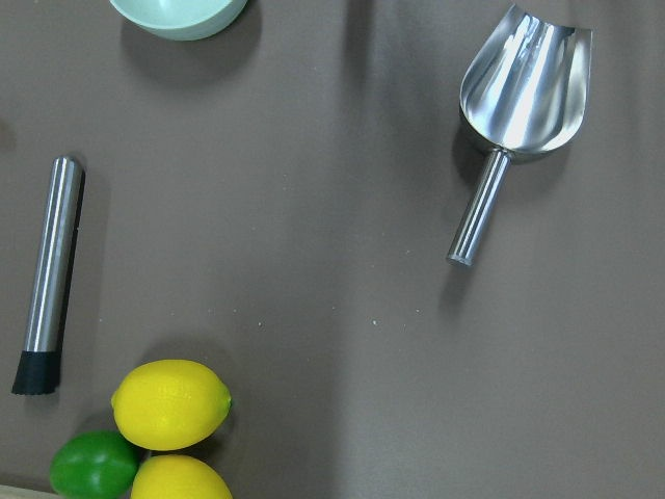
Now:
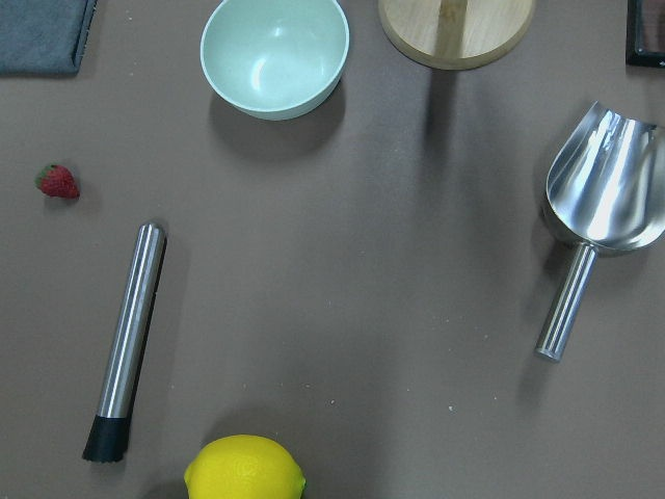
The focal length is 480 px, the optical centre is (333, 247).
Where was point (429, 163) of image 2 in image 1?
[349, 80]
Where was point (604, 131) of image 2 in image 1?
[521, 37]
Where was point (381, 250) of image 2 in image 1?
[303, 171]
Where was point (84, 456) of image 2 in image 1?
[14, 391]
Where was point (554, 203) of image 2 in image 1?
[470, 113]
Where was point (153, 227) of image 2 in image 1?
[67, 160]
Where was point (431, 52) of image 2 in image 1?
out of view
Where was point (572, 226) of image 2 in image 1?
[486, 133]
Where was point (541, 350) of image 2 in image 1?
[452, 257]
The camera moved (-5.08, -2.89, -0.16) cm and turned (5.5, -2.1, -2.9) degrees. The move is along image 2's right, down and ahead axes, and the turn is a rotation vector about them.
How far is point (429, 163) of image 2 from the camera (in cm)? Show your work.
Same point in image 1: (349, 80)
Lens distortion: small
Corrected for the turn = (349, 80) rotated by (-5.5, 2.1, 2.9) degrees = (373, 131)
Disparity in x = 373 - 429 = -56 px
Pixels from centre = 373 - 333 = 40 px
Depth = (focal length * move right - pixels from centre * move ahead) / disparity = (480 * (-5.08) - 40 * (-0.16)) / (-56) = (-2438.4 - (-6.4)) / (-56) = -2432 / (-56) = 43.4 cm
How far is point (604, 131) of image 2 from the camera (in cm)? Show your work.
Same point in image 1: (521, 37)
Lens distortion: small
Corrected for the turn = (521, 37) rotated by (-5.5, 2.1, 2.9) degrees = (544, 97)
Disparity in x = 544 - 604 = -60 px
Pixels from centre = 544 - 333 = 211 px
Depth = (focal length * move right - pixels from centre * move ahead) / disparity = (480 * (-5.08) - 211 * (-0.16)) / (-60) = (-2438.4 - (-33.76)) / (-60) = -2404.64 / (-60) = 40.1 cm
